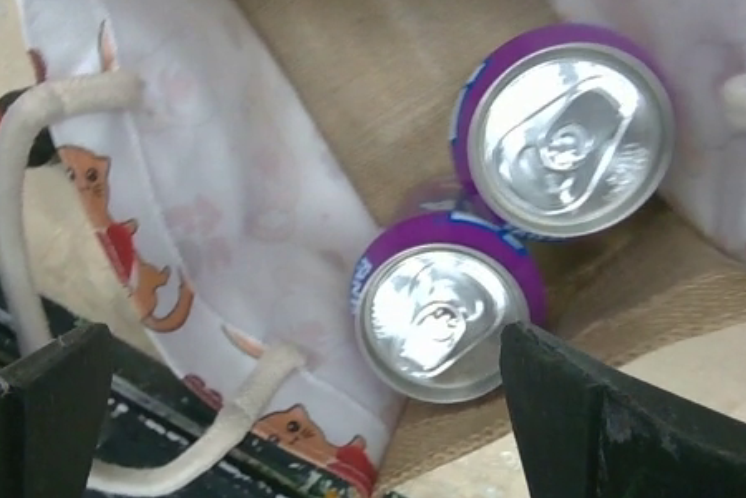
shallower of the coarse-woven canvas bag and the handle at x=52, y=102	The handle
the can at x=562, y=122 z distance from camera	182 mm
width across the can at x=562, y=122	61 mm
